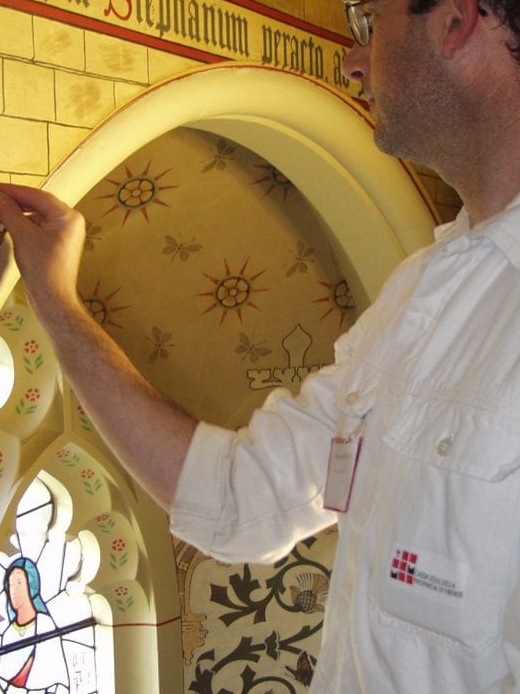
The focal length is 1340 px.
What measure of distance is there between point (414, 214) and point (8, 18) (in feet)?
5.84

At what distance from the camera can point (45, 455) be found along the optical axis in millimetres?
3486

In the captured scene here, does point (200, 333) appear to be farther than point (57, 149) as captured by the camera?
Yes

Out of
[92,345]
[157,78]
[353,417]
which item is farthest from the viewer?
[157,78]

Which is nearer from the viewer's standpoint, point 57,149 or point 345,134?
point 57,149

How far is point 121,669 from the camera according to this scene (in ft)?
12.9

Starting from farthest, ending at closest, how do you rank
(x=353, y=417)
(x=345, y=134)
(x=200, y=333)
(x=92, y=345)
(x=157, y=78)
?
(x=200, y=333) → (x=345, y=134) → (x=157, y=78) → (x=92, y=345) → (x=353, y=417)

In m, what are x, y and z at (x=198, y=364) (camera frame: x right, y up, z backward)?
(-0.18, -0.05, -3.97)

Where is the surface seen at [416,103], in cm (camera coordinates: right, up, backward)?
(17, 27, -150)

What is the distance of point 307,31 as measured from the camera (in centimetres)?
306

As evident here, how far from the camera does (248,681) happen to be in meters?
4.21

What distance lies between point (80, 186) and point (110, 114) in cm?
16

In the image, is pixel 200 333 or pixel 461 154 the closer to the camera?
pixel 461 154

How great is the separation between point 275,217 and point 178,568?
3.62ft

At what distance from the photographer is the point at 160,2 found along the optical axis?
96.1 inches

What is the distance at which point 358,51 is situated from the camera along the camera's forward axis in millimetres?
1700

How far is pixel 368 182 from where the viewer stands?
3475mm

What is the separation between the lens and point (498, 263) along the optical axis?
1.39m

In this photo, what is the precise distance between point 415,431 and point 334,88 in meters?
1.96

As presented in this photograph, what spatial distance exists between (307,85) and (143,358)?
109 centimetres

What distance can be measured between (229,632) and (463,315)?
2.95m

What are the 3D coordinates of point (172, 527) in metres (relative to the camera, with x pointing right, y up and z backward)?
(-0.12, -0.25, -1.83)

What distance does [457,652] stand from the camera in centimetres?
129
